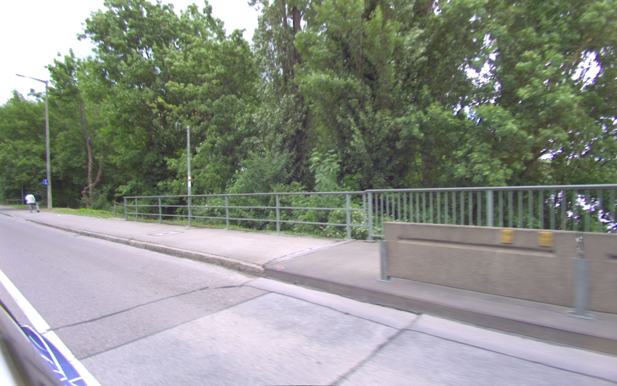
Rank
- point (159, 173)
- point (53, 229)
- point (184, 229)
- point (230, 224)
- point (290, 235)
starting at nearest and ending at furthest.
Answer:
1. point (290, 235)
2. point (184, 229)
3. point (230, 224)
4. point (53, 229)
5. point (159, 173)

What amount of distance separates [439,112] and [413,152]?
159 cm

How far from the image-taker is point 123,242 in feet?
32.0

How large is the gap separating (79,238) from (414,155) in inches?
462

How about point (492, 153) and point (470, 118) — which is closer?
point (492, 153)

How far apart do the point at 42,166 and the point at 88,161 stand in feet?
13.2

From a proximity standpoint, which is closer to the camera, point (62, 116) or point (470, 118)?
point (470, 118)

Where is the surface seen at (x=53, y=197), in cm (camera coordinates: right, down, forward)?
(-2560, 56, 3278)

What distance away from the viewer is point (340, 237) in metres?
8.09

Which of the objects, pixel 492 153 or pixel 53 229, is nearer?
pixel 492 153

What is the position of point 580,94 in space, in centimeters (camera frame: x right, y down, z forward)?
(709, -243, 820)

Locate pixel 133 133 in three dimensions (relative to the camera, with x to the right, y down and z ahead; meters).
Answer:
(-11.38, -3.78, 21.41)

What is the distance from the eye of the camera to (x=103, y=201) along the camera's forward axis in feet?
100

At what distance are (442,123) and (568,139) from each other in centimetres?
403

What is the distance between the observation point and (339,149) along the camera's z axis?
38.4ft

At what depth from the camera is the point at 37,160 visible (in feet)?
102

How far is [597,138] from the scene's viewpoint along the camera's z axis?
9.39m

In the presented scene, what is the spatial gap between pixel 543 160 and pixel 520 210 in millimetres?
2420

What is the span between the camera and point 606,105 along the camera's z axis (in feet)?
34.9

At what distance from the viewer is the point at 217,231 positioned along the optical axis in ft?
34.1

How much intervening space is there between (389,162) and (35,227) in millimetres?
16372

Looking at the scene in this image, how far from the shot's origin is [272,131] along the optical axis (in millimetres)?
15103

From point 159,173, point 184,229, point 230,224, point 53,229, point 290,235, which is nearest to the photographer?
point 290,235
